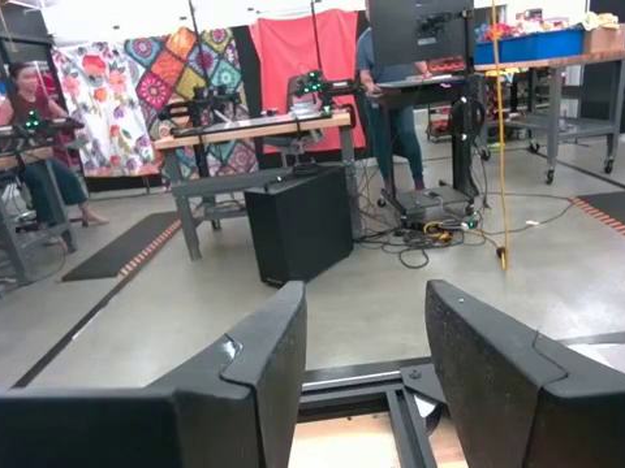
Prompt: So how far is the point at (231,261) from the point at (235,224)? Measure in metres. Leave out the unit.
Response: 0.74

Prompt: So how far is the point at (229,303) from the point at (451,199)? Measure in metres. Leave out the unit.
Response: 1.54

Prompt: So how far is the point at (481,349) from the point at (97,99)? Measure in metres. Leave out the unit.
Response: 4.38

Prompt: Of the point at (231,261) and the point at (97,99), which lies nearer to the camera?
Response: point at (231,261)

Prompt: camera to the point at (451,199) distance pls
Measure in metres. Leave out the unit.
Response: 2.72

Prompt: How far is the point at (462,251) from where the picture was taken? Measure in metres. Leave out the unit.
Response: 2.27

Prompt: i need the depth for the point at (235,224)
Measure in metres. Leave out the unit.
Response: 3.41

